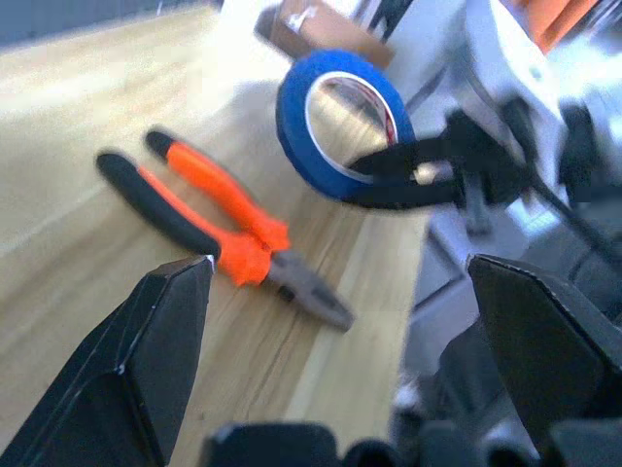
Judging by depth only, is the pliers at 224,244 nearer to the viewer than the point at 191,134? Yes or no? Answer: yes
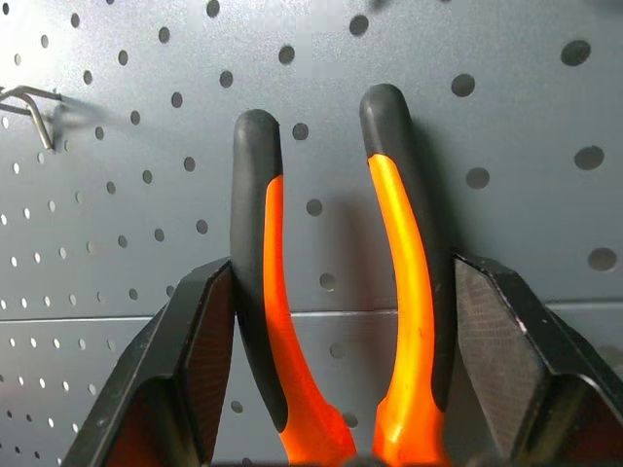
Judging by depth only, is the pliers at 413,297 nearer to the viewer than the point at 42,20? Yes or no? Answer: yes
